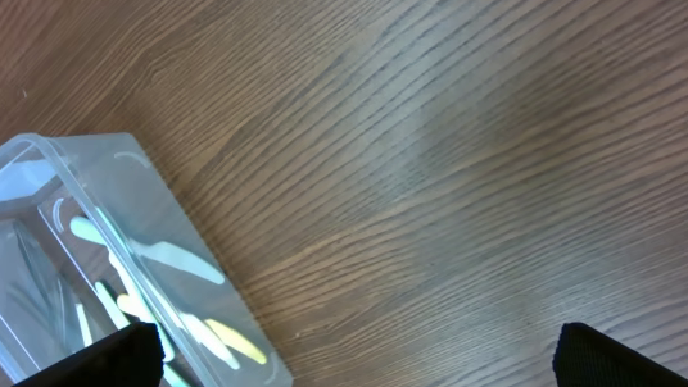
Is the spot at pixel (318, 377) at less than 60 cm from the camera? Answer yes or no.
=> Yes.
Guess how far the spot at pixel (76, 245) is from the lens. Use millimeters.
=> 444
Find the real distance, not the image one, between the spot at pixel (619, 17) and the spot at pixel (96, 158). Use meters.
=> 0.389
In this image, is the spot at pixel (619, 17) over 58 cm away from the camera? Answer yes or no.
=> No.
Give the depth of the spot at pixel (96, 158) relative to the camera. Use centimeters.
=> 33.0
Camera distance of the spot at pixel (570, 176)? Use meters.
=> 0.298
